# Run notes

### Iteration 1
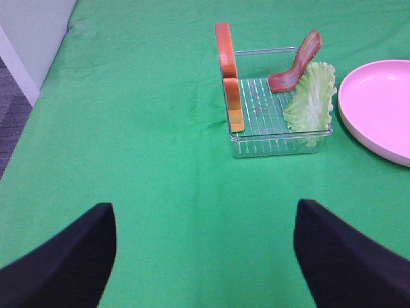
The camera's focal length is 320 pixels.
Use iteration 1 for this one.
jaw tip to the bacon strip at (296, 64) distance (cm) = 45

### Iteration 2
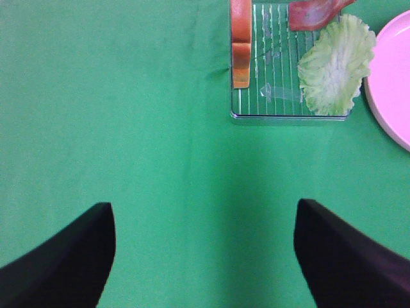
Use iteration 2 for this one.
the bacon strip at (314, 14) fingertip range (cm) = 39

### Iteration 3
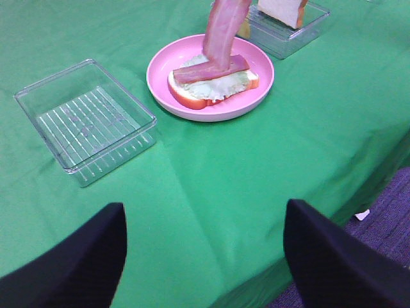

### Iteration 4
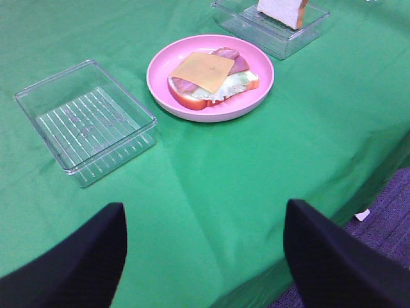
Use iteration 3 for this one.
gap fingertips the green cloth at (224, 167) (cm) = 31
